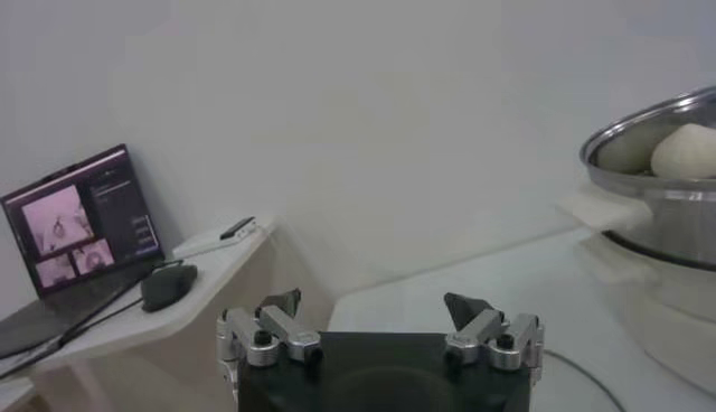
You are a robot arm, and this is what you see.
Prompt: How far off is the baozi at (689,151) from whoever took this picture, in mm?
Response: Roughly 380 millimeters.

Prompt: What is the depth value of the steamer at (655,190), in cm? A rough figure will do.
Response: Approximately 29 centimeters.

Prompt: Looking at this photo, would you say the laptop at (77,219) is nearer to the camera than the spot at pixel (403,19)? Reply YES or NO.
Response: NO

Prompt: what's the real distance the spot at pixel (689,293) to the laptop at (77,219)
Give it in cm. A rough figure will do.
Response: approx 101 centimeters

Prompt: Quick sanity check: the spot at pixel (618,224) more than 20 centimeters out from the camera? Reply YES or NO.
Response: YES

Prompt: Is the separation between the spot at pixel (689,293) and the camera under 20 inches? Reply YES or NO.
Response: YES

